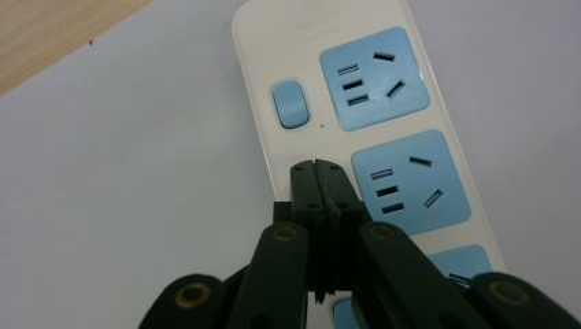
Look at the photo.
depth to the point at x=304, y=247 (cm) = 7
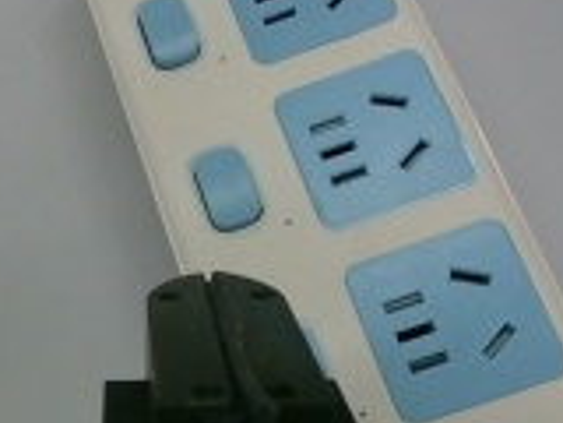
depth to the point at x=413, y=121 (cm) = 17
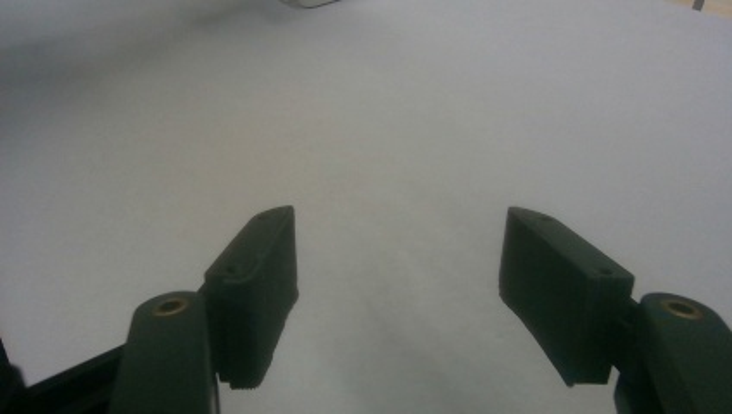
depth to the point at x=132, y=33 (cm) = 31
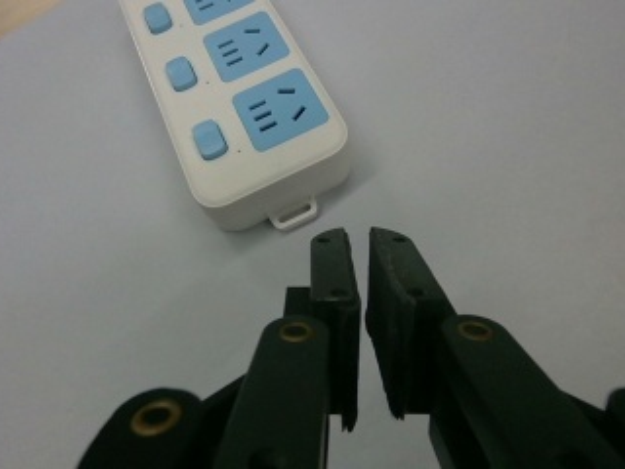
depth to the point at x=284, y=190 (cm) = 18
